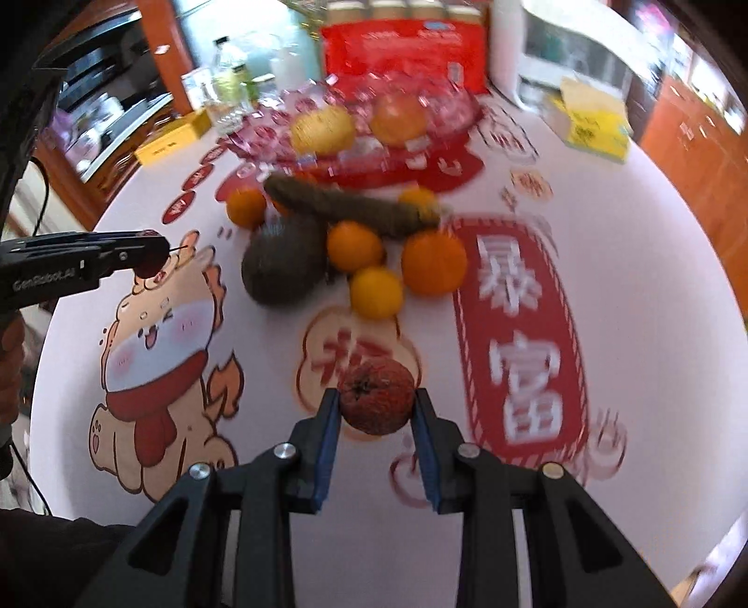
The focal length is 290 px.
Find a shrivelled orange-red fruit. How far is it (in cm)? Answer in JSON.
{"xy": [377, 395], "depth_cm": 10.4}
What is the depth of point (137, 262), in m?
0.124
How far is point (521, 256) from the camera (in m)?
0.210
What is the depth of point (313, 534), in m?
0.135
